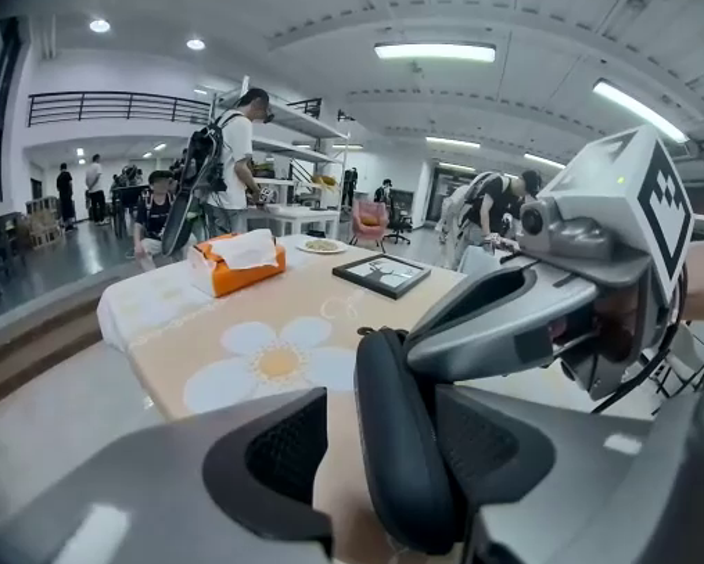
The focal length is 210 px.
Prompt: Depth estimate for point (395, 97), please. I need it in m. Digits only.
Response: 2.95

Prompt: Point (302, 473) and point (532, 142): which one is nearer to the camera?
Response: point (302, 473)

Prompt: From this vantage point, how far off is point (413, 189), in m? Digits only.
Response: 4.76

Prompt: Give the depth of point (384, 106) relative to the camera. I need it in m. Digits only.
Response: 3.29

